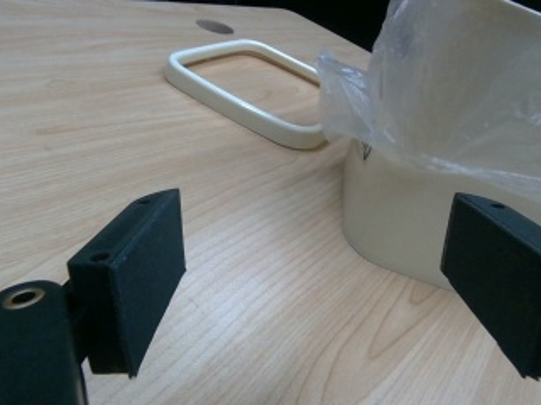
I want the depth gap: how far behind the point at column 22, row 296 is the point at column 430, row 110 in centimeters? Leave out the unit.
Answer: 9.0
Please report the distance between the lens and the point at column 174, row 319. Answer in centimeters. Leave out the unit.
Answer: 16.0
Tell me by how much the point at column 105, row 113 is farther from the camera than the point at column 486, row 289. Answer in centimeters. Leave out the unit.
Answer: 17.9
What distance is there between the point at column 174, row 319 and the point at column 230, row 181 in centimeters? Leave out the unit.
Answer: 10.7
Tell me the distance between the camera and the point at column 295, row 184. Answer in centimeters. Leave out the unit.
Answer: 26.1
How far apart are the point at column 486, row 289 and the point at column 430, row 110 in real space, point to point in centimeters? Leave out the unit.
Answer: 9.5
